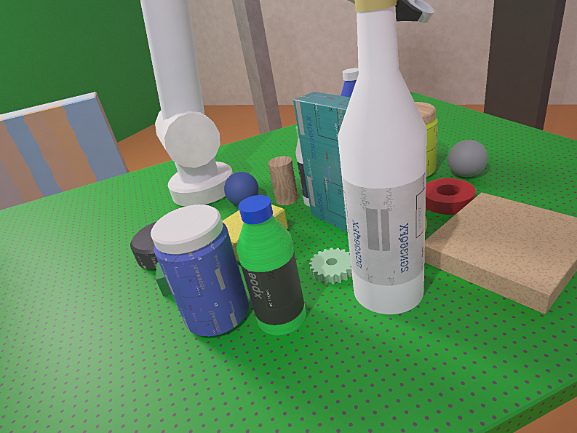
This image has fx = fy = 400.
**Question:** From where the camera stands, is the cylinder at <283, 180> or the gear at <331, 265> closer?
**Answer:** gear

**Question:** How far off is the bottle at <383, 169> from whoever took this picture? [cm] No need to be exact. Number only.
**Answer:** 33

**Question:** which is nearer, point <551, 200> or point <541, 247>
**Answer:** point <541, 247>

**Question:** depth from camera for the ball at <467, 158>
[cm] No need to be exact. Number only.
**Answer:** 59

**Question:** How far off is point <97, 352> from whoever took this picture? [cm] No need to be exact. Number only.
**Answer:** 44

**Question:** Taking depth into account, what's the distance between the ball at <467, 158> and the bottle at <383, 169>? [cm] No need to be exact. Number only.
**Answer:** 33

**Question:** is the camera less than 30 centimeters away from point <118, 241>
Answer yes or no.
**Answer:** No

